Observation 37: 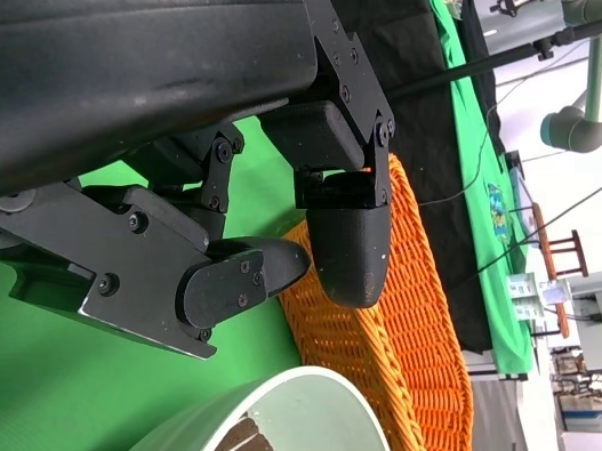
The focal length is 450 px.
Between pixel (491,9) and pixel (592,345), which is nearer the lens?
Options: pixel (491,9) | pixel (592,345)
pixel (592,345)
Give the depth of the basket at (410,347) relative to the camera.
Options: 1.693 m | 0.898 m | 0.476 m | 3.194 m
0.476 m
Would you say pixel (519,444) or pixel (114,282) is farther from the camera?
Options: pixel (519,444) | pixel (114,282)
pixel (519,444)
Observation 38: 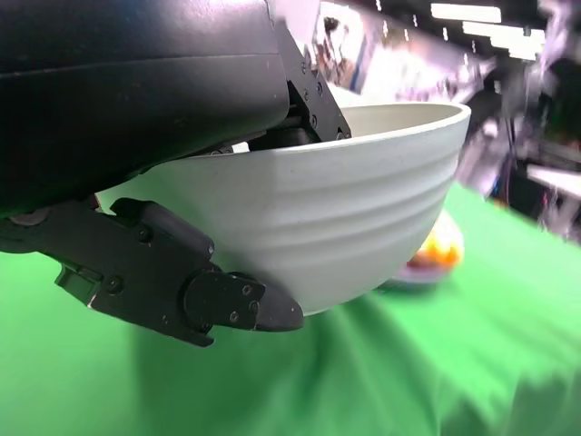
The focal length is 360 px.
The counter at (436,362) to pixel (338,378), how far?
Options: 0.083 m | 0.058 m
0.083 m
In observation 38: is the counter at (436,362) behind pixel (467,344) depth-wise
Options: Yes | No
No
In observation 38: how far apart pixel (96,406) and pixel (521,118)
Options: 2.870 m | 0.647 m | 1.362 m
2.870 m
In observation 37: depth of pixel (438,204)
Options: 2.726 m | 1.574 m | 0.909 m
0.909 m
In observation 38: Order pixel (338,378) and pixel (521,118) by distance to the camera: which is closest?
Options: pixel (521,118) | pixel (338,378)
pixel (338,378)
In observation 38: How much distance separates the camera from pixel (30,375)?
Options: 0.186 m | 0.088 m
0.186 m
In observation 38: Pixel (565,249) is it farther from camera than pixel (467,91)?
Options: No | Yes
No
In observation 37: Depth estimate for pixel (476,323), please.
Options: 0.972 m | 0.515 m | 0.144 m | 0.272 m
0.972 m
